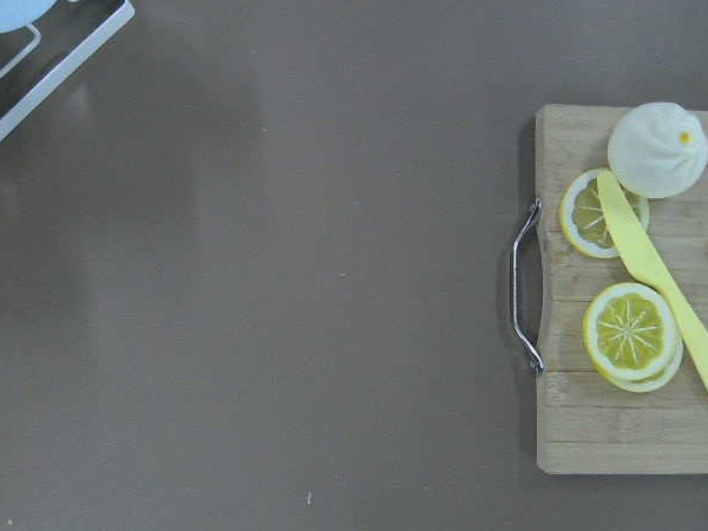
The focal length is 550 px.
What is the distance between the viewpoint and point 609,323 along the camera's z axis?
13.19 inches

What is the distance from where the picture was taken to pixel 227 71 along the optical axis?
369 mm

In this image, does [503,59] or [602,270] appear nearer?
[602,270]

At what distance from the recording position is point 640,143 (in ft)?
1.080

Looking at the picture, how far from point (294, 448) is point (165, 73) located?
26.0 cm

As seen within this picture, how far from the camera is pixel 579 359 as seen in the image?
13.73 inches

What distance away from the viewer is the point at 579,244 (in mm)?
351

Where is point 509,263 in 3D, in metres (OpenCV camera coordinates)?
(0.103, -0.001, 0.366)

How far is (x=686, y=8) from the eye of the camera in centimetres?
38.7

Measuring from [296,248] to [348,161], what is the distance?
0.068m

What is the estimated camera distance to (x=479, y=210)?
36.8 cm

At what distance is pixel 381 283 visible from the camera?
1.183ft

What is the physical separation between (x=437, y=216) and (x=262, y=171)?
119 mm

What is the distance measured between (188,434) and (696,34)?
0.440 metres

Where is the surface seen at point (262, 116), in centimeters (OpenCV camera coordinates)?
(-6.1, -9.9, 36.7)

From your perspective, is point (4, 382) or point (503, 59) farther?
point (503, 59)

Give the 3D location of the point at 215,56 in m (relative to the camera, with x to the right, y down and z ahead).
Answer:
(-0.093, -0.140, 0.369)

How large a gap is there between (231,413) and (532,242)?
0.743 ft

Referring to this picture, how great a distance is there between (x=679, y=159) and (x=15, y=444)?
0.440 metres

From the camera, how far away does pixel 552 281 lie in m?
0.352
